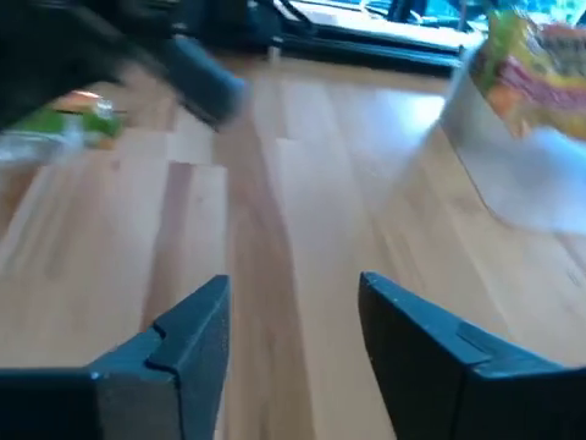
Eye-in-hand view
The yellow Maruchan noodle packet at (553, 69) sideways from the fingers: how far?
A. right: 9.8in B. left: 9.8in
A.

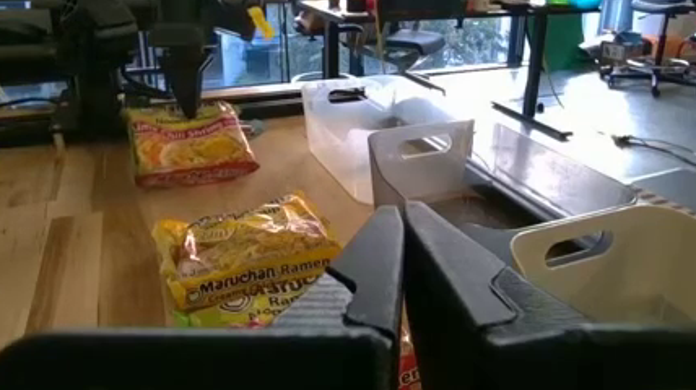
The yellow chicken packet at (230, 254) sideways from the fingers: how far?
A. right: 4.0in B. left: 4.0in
B.

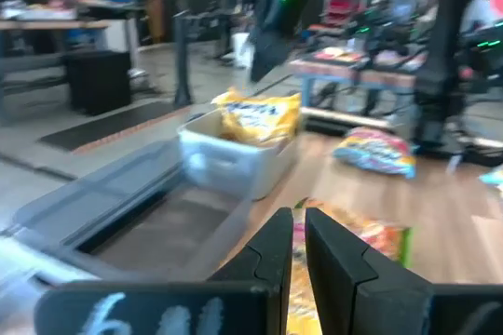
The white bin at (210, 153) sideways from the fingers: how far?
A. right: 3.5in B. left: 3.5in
B.

